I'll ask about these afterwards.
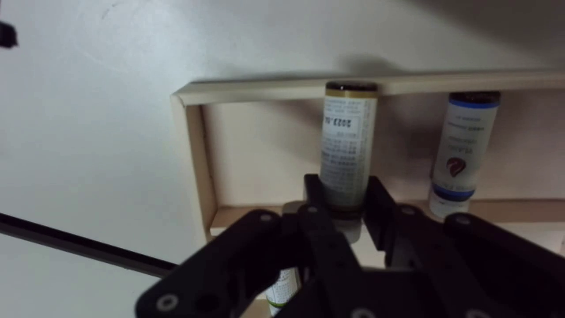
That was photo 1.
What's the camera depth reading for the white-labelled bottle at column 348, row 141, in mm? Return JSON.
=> {"answer_mm": 146}
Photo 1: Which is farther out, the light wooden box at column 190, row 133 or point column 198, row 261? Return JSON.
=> {"answer": "light wooden box at column 190, row 133"}
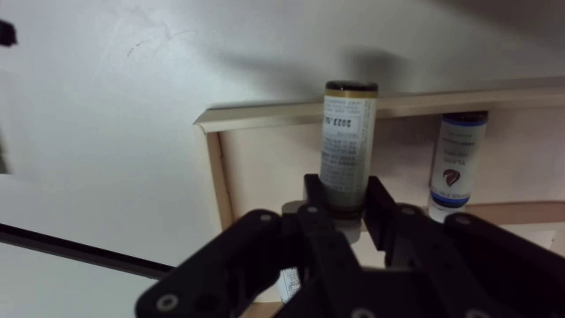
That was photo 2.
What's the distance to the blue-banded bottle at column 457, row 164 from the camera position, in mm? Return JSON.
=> {"answer_mm": 197}
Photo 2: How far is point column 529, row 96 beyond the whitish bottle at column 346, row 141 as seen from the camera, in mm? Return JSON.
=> {"answer_mm": 42}
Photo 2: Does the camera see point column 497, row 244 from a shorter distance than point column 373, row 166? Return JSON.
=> {"answer": true}
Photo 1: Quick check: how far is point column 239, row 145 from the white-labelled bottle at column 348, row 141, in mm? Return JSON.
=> {"answer_mm": 82}
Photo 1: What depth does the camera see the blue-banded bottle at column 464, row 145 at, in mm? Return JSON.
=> {"answer_mm": 176}
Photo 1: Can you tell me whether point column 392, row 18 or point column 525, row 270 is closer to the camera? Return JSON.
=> {"answer": "point column 525, row 270"}
